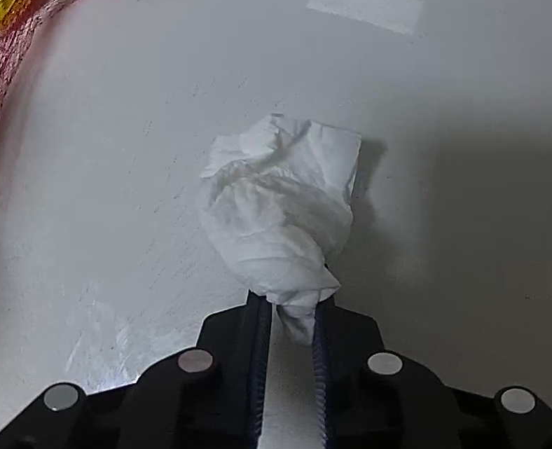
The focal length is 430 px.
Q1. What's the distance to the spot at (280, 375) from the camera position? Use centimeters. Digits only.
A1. 14.4

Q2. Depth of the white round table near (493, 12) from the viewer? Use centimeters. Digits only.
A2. 16.7

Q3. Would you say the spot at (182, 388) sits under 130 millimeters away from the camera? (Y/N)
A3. Y.

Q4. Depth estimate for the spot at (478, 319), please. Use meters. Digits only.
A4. 0.141

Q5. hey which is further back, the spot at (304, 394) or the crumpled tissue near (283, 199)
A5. spot at (304, 394)

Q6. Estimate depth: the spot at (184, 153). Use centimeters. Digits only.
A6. 16.7

